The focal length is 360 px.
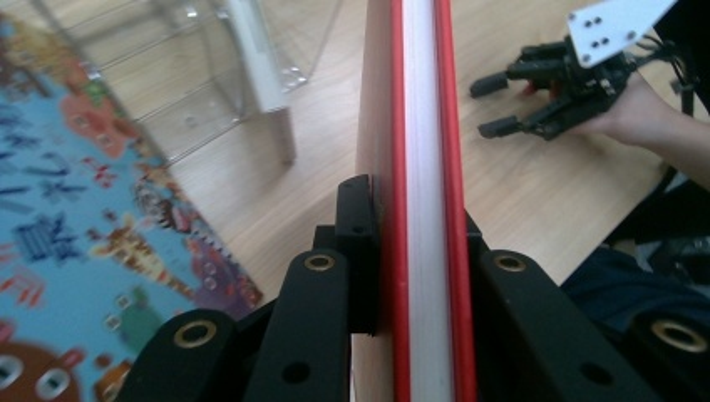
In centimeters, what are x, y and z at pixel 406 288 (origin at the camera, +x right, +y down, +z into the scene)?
(0.9, 1.6, 6.7)

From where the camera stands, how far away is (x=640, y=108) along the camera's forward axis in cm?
35.3

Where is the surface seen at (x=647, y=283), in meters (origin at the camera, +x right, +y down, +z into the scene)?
(0.372, 0.106, 0.459)

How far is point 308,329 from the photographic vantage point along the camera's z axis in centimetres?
5.9

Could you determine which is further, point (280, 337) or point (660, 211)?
point (660, 211)

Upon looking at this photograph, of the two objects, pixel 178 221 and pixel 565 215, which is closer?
pixel 178 221

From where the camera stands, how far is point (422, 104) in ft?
0.256

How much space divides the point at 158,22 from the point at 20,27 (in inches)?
4.14

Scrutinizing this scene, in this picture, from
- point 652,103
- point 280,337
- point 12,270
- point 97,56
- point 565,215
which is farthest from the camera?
point 565,215

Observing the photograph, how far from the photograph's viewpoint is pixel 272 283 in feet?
1.056

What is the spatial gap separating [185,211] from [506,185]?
33.2 cm

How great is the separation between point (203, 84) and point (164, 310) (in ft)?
0.721

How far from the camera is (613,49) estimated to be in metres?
0.298

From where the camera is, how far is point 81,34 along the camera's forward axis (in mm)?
312

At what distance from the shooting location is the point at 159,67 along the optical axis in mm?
325

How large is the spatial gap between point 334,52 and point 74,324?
1.057ft

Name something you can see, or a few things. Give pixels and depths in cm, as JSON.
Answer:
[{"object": "red book", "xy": [422, 126], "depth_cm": 7.7}]

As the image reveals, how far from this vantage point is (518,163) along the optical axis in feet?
1.382
